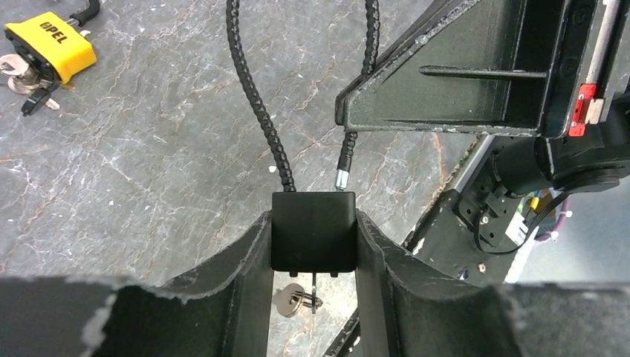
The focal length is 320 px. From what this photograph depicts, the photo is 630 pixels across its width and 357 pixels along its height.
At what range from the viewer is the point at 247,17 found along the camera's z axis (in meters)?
0.343

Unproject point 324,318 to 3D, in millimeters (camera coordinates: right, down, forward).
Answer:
(4, 126, 291)

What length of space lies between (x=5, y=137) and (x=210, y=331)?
29.6cm

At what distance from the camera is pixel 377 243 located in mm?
102

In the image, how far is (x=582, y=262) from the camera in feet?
1.391

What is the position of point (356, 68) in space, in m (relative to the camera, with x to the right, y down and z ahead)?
(0.043, -0.131, 0.378)

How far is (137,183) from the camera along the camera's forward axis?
265 millimetres

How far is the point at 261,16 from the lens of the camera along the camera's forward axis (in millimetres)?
349

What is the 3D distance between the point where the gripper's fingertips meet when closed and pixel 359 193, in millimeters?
192

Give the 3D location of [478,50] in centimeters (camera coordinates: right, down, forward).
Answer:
(6.4, -5.3, 13.0)

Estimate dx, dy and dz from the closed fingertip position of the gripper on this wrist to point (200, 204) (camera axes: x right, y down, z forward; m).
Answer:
(-0.102, 0.003, 0.130)

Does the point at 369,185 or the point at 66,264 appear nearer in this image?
the point at 66,264

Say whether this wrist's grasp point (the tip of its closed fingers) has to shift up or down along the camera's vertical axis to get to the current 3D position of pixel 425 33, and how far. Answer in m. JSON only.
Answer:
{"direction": "up", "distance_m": 0.073}

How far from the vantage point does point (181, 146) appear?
0.286 meters

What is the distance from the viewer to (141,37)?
0.976ft

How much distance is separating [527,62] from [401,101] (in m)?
0.055

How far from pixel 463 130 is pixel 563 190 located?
0.271 metres

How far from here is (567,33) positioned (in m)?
0.119

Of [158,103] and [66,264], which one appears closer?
[66,264]

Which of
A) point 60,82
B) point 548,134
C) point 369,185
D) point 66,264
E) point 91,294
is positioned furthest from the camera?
point 369,185

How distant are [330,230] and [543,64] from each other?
0.347 feet

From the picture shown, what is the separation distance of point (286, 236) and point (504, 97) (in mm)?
111

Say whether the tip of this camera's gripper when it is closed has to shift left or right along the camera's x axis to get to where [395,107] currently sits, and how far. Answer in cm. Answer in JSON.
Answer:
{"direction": "right", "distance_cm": 3.2}

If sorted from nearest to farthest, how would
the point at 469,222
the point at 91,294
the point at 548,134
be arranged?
the point at 91,294 < the point at 548,134 < the point at 469,222

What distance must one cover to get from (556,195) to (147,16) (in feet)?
1.714

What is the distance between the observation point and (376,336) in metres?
0.085
